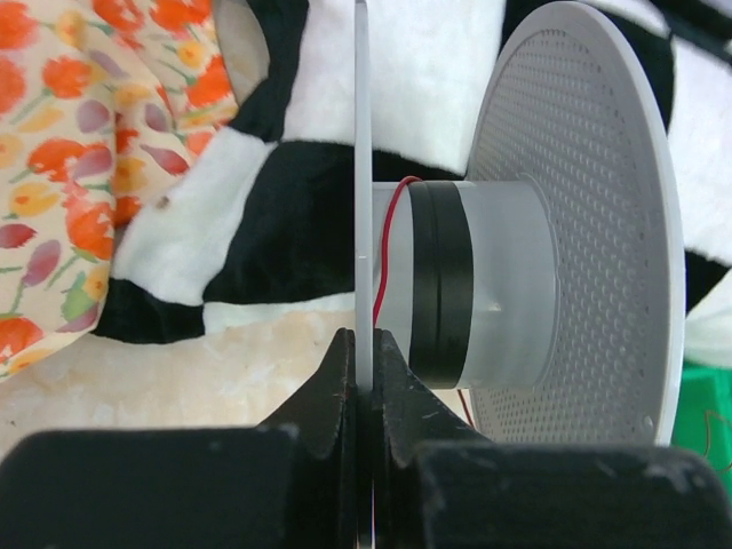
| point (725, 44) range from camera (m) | 0.47 |
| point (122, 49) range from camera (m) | 0.37 |
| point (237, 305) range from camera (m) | 0.38 |
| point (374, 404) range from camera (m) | 0.10 |
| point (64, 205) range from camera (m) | 0.33 |
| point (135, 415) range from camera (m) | 0.36 |
